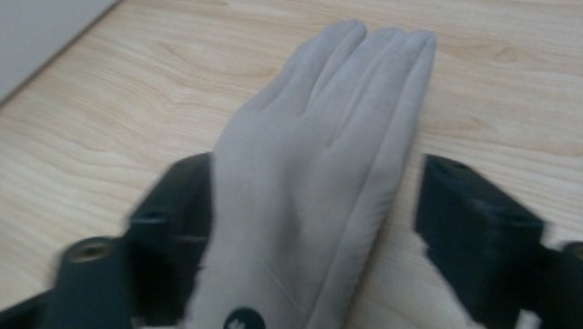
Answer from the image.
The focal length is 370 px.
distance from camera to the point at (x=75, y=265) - 6.2cm.
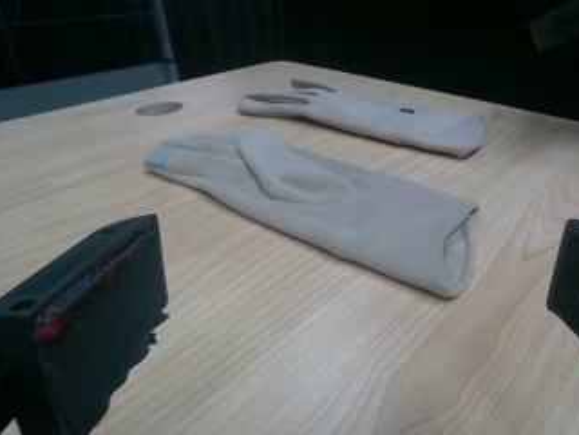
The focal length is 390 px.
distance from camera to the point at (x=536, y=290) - 17.7cm.
